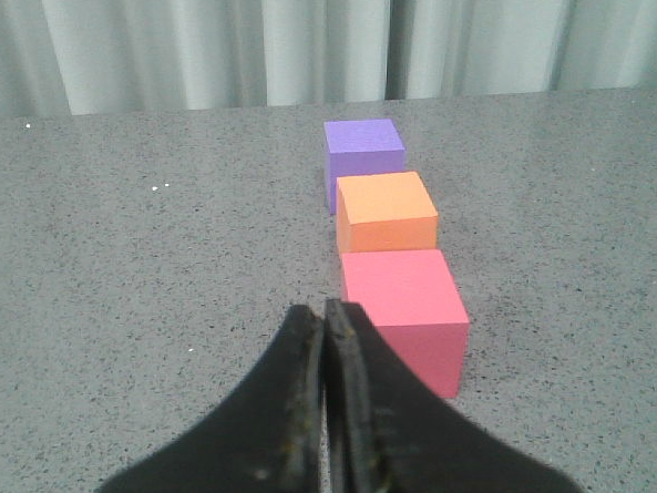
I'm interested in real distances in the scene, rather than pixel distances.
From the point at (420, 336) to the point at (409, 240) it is 0.093 m.
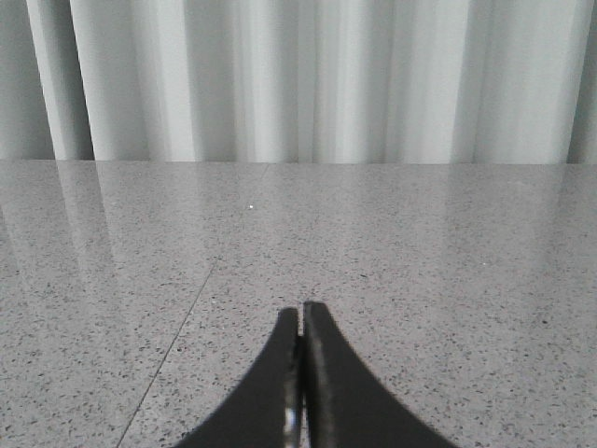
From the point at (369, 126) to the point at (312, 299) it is 0.427 m.
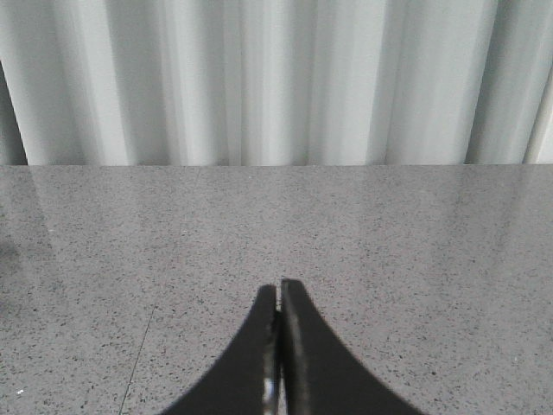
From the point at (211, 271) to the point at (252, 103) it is 0.327 m.
